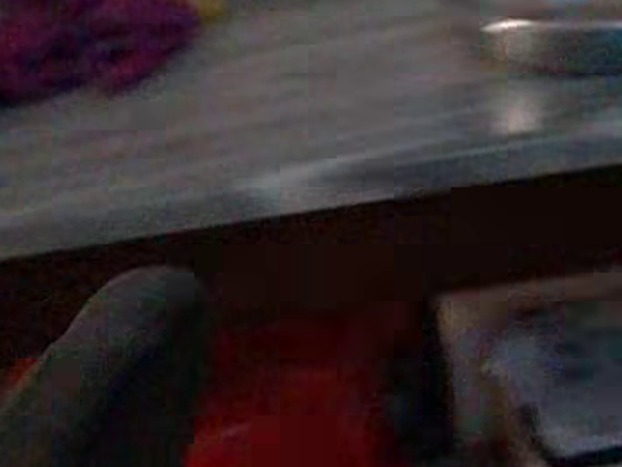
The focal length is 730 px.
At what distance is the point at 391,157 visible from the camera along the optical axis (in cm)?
29.0

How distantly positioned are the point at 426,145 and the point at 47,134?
20.0 cm

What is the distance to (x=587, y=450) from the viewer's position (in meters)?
0.712

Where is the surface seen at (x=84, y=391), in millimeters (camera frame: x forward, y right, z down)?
(70, -21, 15)

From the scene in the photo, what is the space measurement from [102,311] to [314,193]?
0.664 ft

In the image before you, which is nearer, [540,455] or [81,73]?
[81,73]

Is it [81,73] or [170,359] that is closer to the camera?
[170,359]

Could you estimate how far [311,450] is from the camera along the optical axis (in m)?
0.554

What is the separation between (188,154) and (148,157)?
19 millimetres

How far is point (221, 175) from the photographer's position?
30.6 centimetres

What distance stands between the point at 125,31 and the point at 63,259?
0.179 m

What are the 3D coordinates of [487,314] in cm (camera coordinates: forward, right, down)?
(88.7, 22.5, 10.4)

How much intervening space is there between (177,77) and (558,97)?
0.219m

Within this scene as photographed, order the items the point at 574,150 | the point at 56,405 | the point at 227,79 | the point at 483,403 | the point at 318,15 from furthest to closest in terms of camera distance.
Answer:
the point at 483,403
the point at 318,15
the point at 227,79
the point at 574,150
the point at 56,405

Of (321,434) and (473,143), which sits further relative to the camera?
(321,434)

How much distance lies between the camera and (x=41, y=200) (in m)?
0.318

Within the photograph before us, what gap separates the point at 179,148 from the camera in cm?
33.7

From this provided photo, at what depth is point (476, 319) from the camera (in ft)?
2.923

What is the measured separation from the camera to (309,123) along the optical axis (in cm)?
33.4

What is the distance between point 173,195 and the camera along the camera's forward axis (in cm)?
29.8

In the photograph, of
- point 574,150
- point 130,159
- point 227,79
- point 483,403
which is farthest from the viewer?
point 483,403

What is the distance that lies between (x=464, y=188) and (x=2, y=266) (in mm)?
187

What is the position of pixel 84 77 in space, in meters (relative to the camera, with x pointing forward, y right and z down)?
(0.427, -0.126, -0.088)
